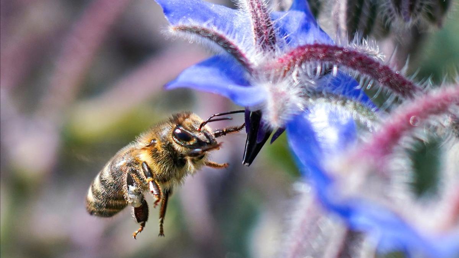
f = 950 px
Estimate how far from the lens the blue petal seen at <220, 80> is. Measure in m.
Around 0.082 meters
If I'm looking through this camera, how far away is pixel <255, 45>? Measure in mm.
Around 89 millimeters
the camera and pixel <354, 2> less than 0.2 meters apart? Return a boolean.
True
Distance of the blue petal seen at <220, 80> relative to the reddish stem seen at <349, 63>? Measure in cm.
Around 1.2 centimeters
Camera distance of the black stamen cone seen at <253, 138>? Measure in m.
Around 0.089 meters
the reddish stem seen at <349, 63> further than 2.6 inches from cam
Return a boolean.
True
